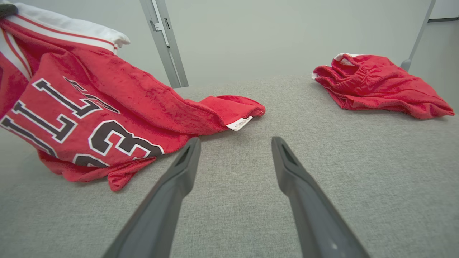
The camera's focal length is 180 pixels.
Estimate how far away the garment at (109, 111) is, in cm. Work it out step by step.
Physical size ~ 15.3 cm
Opposite edges: (74, 181), (132, 66)
Apparent size = sqrt((132 - 74)**2 + (181 - 66)**2) = 129 px
Depth = focal length * physical size / apparent size = 180 * 15.3 / 129 = 21.3 cm
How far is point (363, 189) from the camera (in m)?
0.171
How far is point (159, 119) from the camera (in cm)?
21.9
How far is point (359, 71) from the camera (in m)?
0.258
